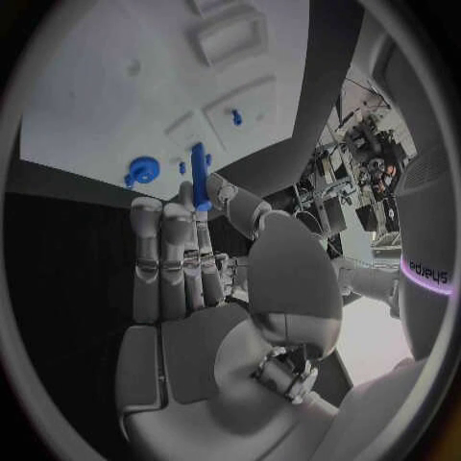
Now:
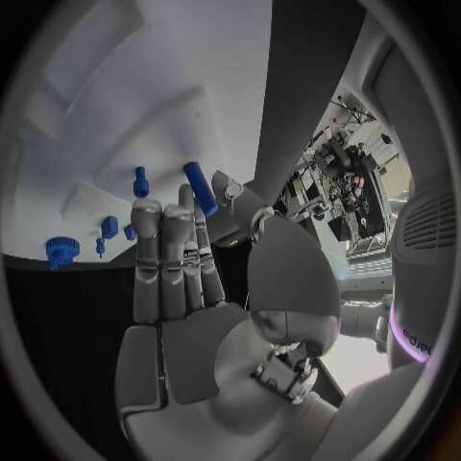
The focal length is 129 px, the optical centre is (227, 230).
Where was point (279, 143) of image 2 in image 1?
[309, 112]
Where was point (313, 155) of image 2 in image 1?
[343, 136]
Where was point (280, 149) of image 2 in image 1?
[310, 116]
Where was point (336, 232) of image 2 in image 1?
[363, 221]
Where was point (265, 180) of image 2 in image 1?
[299, 140]
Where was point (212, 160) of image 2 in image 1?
[269, 116]
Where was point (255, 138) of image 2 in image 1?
[295, 106]
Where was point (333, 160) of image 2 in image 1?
[364, 144]
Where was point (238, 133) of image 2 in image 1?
[286, 102]
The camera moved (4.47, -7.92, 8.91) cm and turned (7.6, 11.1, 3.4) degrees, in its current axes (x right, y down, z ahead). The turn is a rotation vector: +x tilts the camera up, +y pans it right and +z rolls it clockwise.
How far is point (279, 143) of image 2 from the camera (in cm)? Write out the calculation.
Same point in image 1: (309, 112)
Lens distortion: too large to triangulate
Depth ≈ 15.8 cm
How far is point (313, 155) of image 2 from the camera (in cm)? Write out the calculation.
Same point in image 1: (343, 136)
Lens distortion: too large to triangulate
Depth ≈ 177.4 cm
